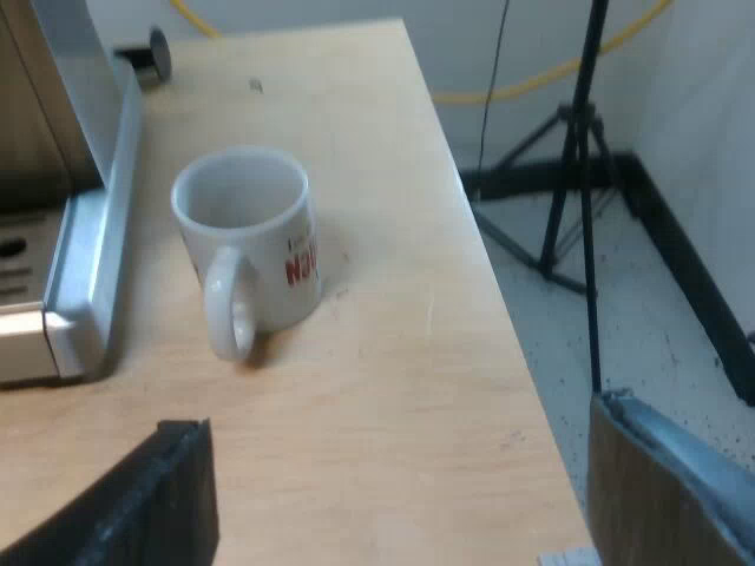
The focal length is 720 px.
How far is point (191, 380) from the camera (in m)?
0.453
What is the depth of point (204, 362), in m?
0.462
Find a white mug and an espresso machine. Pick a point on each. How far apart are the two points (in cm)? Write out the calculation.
White mug: at (242, 203), depth ≈ 48.3 cm
Espresso machine: at (69, 94), depth ≈ 45.8 cm
Offset in the image plane ≈ 12.2 cm
Depth offset = 48.3 - 45.8 = 2.5 cm
Total distance = √(offset in the image plane² + depth offset²) = √(12.2² + 2.5²) = 12.5 cm
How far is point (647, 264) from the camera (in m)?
1.573
